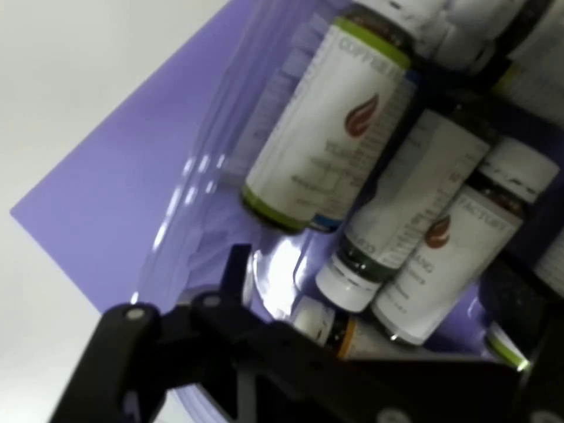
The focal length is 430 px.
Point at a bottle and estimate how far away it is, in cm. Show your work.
Pixel: (477, 225)
Edges: (392, 334), (534, 150)
Size in pixels = √((534 - 392)² + (334 - 150)²) = 232 px
Actual size ≈ 7.5 cm
Depth = focal length · actual size / size in pixels = 430 · 7.5 / 232 = 13.9 cm
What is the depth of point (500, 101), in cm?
14.1
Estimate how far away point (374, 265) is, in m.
0.146
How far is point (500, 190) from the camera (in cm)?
13.4
